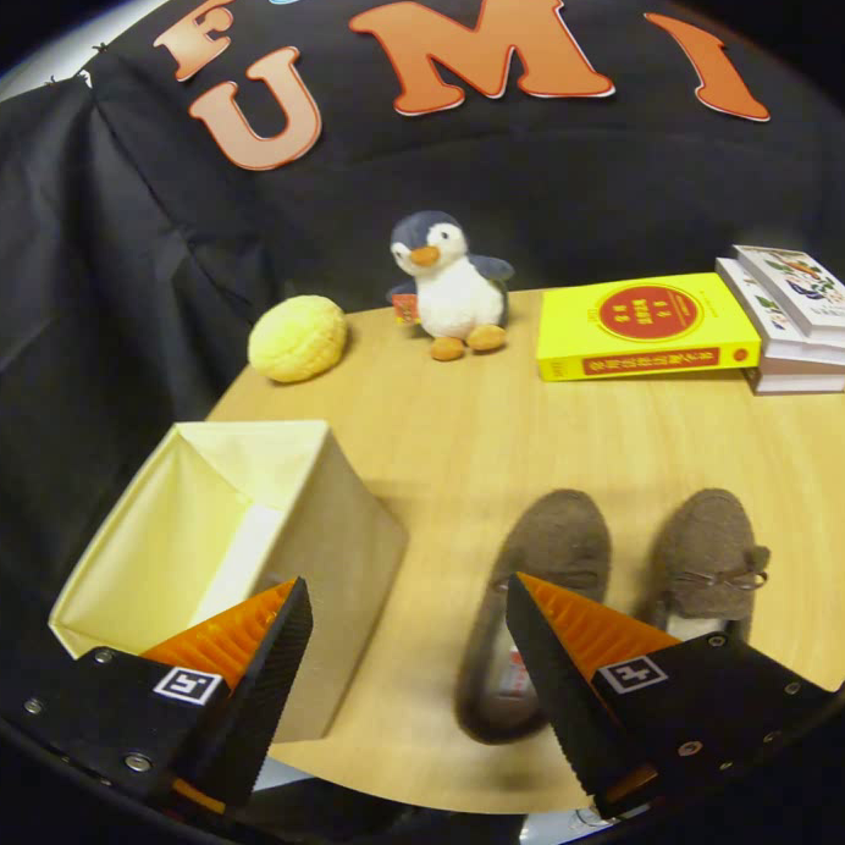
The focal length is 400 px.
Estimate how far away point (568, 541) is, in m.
0.248
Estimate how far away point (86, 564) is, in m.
0.249
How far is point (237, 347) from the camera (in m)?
1.004
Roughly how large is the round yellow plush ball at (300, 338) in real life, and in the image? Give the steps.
Actual span ~ 15.5 cm
Edge pixels: (249, 338), (346, 338)
Span in pixels = 346 - 249 = 97 px
